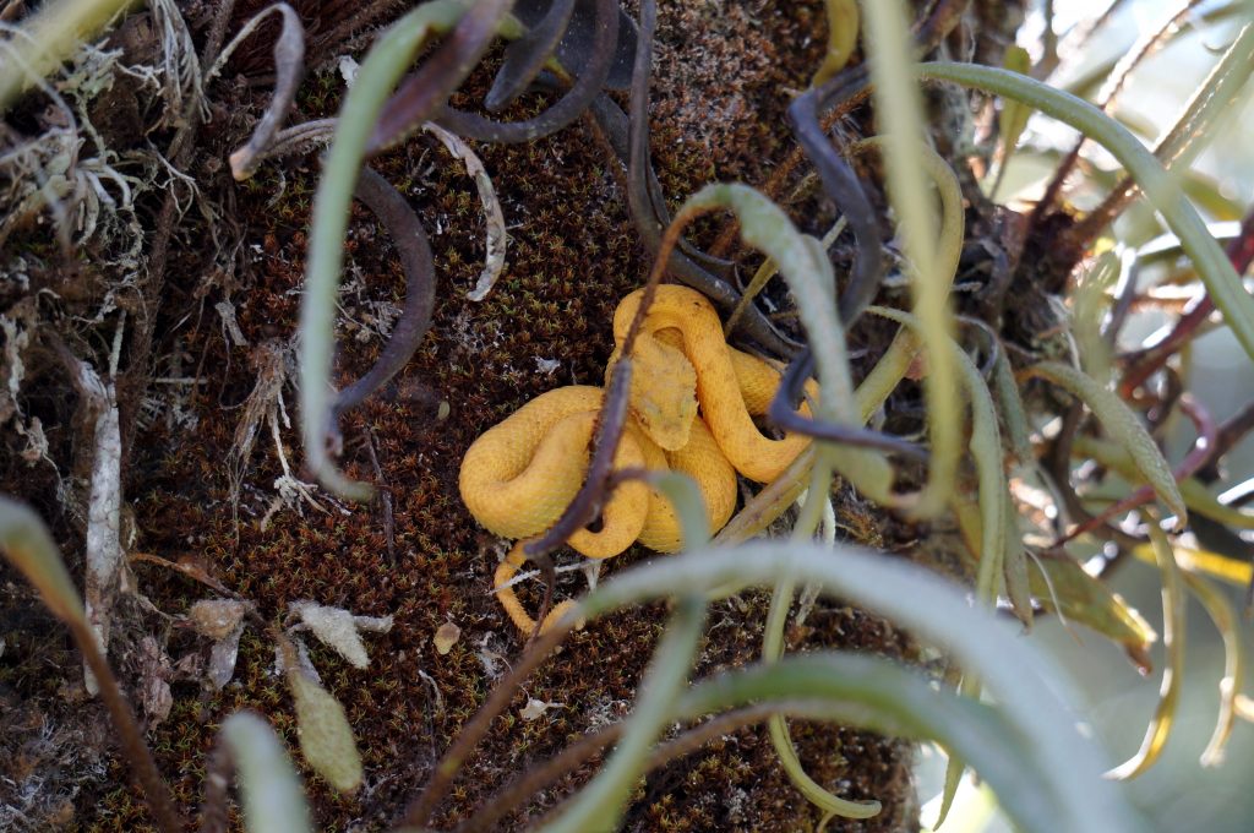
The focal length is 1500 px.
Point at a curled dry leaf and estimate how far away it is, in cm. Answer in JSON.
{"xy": [488, 210], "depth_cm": 40.7}
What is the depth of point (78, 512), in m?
0.390
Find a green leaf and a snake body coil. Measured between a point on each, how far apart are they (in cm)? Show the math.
Green leaf: pixel (1119, 430), depth: about 44.5 cm
Snake body coil: pixel (658, 434), depth: about 41.8 cm
Offset in the image plane: about 13.8 cm
Depth offset = 44.5 - 41.8 = 2.7 cm
Total distance = sqrt(offset in the image plane^2 + depth offset^2) = sqrt(13.8^2 + 2.7^2) = 14.1 cm
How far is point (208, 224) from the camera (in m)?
0.404
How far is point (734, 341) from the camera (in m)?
0.443
